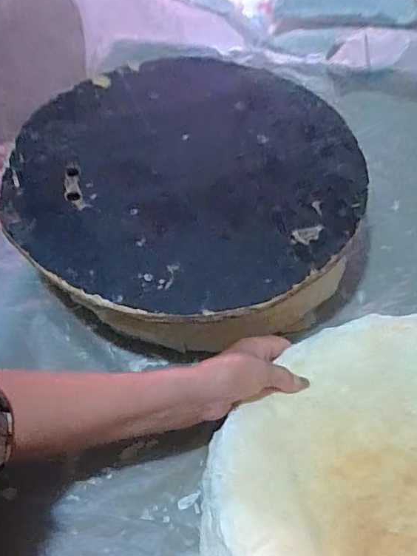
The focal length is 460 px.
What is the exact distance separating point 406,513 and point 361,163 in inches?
14.92

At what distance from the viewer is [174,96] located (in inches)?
25.55

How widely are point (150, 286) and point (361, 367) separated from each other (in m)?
0.22

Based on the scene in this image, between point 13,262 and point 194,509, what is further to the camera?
point 13,262

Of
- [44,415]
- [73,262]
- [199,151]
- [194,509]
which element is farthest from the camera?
[199,151]

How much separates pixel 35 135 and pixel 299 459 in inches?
19.40

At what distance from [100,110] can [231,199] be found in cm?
23.4

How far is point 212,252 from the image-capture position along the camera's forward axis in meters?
0.49

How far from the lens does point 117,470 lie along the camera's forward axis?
0.44m

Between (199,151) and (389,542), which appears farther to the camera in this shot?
(199,151)

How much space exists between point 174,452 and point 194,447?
0.02 metres

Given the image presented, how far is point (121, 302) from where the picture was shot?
449 mm

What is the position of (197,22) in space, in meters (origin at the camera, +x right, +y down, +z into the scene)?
(-0.026, -0.467, 0.967)

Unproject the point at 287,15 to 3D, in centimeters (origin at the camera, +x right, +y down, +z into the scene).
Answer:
(25.4, -84.4, 172.8)

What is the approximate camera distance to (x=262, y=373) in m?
0.42

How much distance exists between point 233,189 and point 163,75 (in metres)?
0.23

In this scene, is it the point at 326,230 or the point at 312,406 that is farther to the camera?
the point at 326,230

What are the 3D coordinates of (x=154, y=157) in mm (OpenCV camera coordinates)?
(-64, -137, 574)

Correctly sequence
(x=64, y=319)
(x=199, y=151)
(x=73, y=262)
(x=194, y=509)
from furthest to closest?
(x=199, y=151)
(x=64, y=319)
(x=73, y=262)
(x=194, y=509)

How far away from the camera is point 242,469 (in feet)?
1.26

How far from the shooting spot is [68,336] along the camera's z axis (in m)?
0.52

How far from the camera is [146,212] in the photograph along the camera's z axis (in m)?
0.53

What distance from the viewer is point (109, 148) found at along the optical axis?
588 mm
